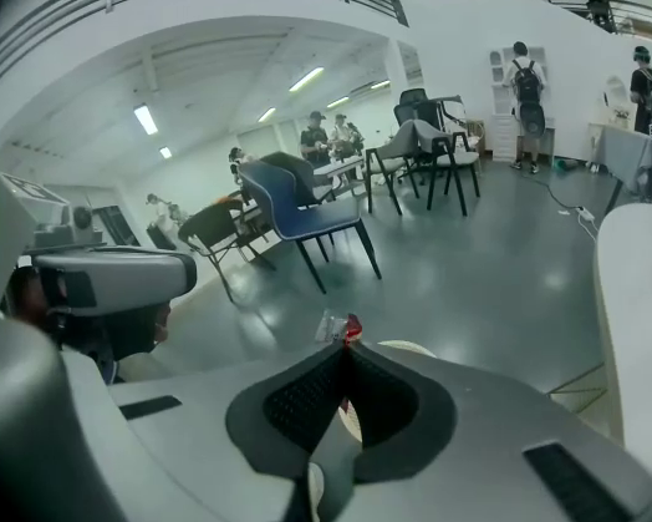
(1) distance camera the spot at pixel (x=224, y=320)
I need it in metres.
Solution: 1.277 metres, roughly.
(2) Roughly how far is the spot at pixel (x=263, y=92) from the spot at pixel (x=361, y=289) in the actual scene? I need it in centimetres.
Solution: Close to 497.9 centimetres.
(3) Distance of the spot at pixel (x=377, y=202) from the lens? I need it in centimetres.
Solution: Roughly 210.0 centimetres.
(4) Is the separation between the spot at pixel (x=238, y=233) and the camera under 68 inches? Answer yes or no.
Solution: yes
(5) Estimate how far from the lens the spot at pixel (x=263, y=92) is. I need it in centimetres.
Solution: Roughly 338.5 centimetres.
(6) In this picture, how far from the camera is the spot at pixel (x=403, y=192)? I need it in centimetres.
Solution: Around 211.0 centimetres.
